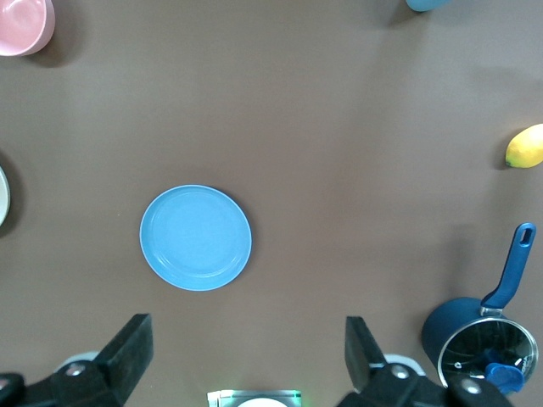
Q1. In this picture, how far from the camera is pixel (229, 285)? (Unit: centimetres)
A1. Maybe 62.7 centimetres.

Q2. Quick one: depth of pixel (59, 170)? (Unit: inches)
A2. Looks like 22.8 inches.

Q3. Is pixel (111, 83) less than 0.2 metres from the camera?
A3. No.

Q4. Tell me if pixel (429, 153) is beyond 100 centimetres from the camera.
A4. No.

